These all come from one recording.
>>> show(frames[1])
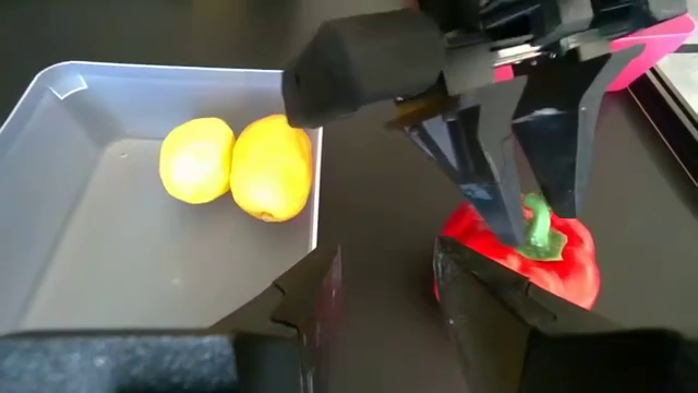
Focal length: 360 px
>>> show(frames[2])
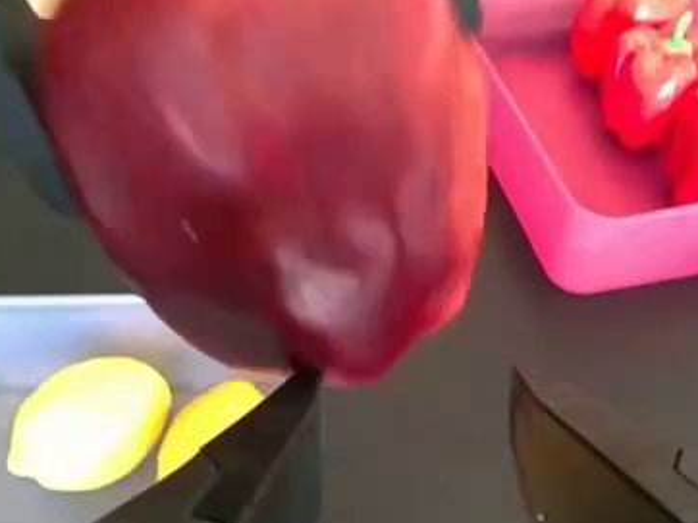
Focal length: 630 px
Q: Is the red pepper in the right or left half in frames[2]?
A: Right
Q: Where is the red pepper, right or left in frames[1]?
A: Right
